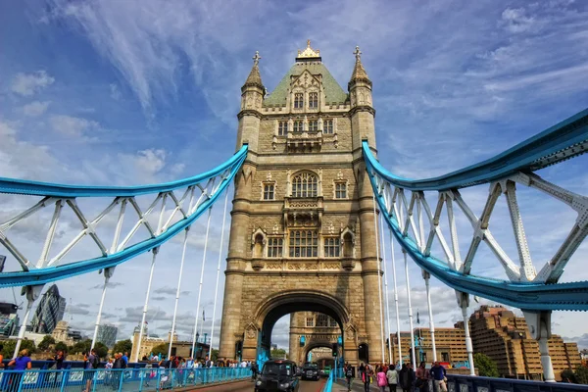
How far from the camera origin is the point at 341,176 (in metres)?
29.0

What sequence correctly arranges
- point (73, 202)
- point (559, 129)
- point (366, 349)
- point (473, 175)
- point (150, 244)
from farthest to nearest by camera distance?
point (366, 349), point (150, 244), point (73, 202), point (473, 175), point (559, 129)

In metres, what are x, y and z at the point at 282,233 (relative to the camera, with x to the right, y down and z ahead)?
(-0.79, 2.65, 27.41)

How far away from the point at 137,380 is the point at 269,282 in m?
15.2

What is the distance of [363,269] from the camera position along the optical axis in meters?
25.6

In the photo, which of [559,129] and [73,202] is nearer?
[559,129]

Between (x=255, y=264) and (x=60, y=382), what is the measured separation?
58.7 feet

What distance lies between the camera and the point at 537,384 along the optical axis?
6.68m

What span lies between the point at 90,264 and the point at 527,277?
13.7m

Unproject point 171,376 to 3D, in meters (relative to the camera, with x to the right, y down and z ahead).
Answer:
(-4.07, 6.03, 13.03)

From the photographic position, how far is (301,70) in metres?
35.9

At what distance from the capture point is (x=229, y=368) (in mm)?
18500

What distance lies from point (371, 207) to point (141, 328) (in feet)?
54.9

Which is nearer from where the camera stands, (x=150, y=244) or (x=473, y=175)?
(x=473, y=175)

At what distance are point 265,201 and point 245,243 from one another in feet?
11.3

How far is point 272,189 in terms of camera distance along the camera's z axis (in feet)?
95.7

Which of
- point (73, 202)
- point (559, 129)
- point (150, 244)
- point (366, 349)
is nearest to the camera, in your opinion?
point (559, 129)

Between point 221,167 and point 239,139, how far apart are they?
5.49 metres

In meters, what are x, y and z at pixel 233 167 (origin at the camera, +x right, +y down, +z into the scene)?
(-4.42, -2.12, 28.66)

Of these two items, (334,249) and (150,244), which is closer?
(150,244)

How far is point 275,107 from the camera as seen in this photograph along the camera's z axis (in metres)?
32.5

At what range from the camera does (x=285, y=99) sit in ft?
110

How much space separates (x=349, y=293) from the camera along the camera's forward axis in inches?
997
